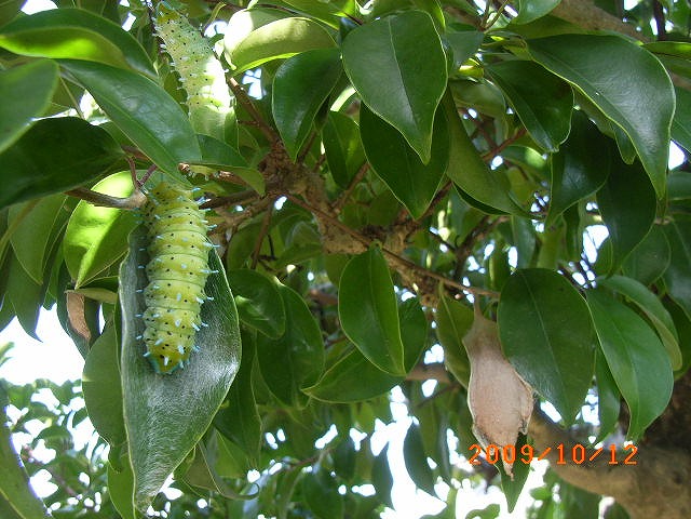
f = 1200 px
I need to know: is the brown dried cocoon nearer the camera than the green leaf at (180, 389) is? -> nope
What's the depth of the spot at (178, 318) in this frame? Use cm. Reply in plain English. -> From where the picture was taken, the spot at (178, 318) is about 32.4cm away.
What depth does the camera see the thin twig at (393, 255) at? Use cm. Reply in plain English. -> In this image, the depth of the thin twig at (393, 255) is roughly 48.0cm.
